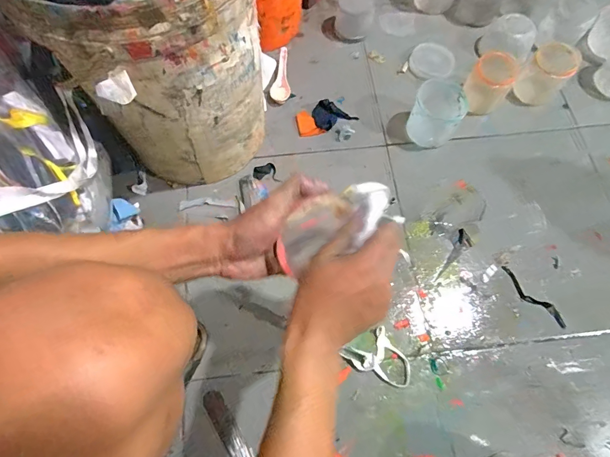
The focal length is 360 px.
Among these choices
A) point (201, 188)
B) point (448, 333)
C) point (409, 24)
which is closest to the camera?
point (448, 333)

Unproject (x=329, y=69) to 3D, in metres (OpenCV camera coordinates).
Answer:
(0.053, -0.349, 0.798)

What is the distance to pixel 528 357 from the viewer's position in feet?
1.93

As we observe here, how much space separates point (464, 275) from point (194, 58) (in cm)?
53.8

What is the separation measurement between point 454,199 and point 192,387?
0.57 metres

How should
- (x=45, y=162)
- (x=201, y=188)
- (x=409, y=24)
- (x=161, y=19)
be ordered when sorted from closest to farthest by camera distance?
(x=161, y=19) < (x=45, y=162) < (x=201, y=188) < (x=409, y=24)

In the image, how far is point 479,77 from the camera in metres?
0.73

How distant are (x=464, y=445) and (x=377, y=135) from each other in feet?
1.83

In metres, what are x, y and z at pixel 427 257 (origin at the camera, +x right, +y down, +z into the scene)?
(0.219, 0.051, 0.652)

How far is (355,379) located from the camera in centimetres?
57.1

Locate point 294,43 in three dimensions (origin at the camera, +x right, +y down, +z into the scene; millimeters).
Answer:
(-24, -418, 823)

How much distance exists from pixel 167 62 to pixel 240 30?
0.359 feet

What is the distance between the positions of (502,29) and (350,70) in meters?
0.34

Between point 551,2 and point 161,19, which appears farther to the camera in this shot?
point 551,2

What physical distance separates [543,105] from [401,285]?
1.670 ft

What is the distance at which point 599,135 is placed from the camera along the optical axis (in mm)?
736

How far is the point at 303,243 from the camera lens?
0.36m

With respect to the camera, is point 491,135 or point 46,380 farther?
point 491,135

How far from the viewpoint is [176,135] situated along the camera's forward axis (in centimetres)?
55.6

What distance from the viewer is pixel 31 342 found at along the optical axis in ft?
0.54

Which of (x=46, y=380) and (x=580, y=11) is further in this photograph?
(x=580, y=11)

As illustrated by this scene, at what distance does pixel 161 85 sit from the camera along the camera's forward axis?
0.45 meters

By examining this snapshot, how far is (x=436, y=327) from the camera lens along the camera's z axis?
1.992ft
